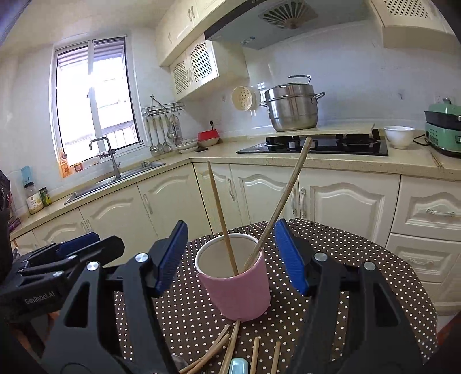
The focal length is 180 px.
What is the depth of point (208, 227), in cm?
142.6
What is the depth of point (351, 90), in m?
0.831
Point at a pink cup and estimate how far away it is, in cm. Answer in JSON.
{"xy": [242, 296], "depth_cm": 17.0}
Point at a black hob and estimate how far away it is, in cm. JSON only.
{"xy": [372, 144], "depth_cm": 59.6}
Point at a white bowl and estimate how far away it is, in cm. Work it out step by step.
Location: (210, 142)
Opposite edges: (200, 145), (218, 140)
Size in pixels = √((218 − 200)² + (145 − 140)²) = 19 px
True size ≈ 18.7 cm
Depth = focal length × true size / size in pixels = 180 × 18.7 / 19 = 177.2 cm
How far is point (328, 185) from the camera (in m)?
0.587
